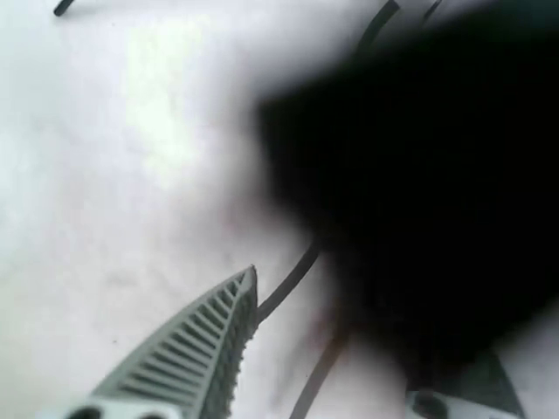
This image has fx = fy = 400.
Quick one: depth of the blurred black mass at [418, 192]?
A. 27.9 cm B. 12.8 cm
B
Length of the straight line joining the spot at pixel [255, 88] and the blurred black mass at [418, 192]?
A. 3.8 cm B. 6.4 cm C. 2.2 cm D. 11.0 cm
B
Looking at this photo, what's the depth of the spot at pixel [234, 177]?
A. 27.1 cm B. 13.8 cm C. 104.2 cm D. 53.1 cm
B
